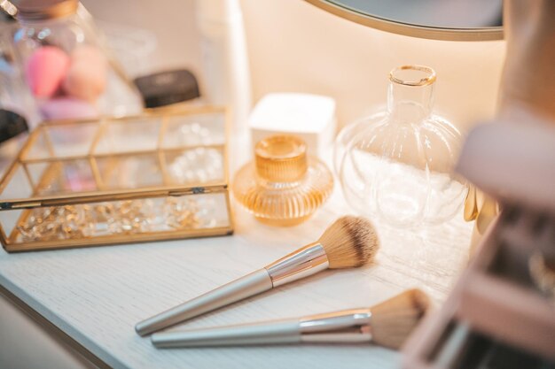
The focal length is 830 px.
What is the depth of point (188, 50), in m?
0.850
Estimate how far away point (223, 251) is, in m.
0.603
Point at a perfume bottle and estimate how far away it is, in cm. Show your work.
Position in the image: (402, 156)
Opposite edges: (398, 225), (407, 65)
Size in the image = sqrt((407 - 398)**2 + (225 - 65)**2) = 160 px
Physical size ~ 11.6 cm
Distance from the camera = focal length * physical size / size in the image = 830 * 11.6 / 160 = 60.2 cm
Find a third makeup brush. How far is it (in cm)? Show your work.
Position in the image: (282, 271)
Opposite edges: (136, 331), (374, 232)
Size in the image = sqrt((374 - 136)**2 + (331 - 232)**2) = 258 px
Physical size ~ 17.5 cm
Distance from the camera = focal length * physical size / size in the image = 830 * 17.5 / 258 = 56.3 cm
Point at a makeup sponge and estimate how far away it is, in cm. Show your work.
Position in the image: (86, 73)
Opposite edges: (82, 99), (90, 46)
Size in the image = sqrt((90 - 82)**2 + (99 - 46)**2) = 54 px
Physical size ~ 4.9 cm
Distance from the camera = focal length * physical size / size in the image = 830 * 4.9 / 54 = 75.3 cm
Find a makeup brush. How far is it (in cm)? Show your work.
Position in the image: (316, 326)
Opposite edges: (153, 342), (422, 316)
Size in the image = sqrt((422 - 153)**2 + (342 - 316)**2) = 270 px
Physical size ~ 17.0 cm
Distance from the camera = focal length * physical size / size in the image = 830 * 17.0 / 270 = 52.3 cm
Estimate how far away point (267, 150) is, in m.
0.611
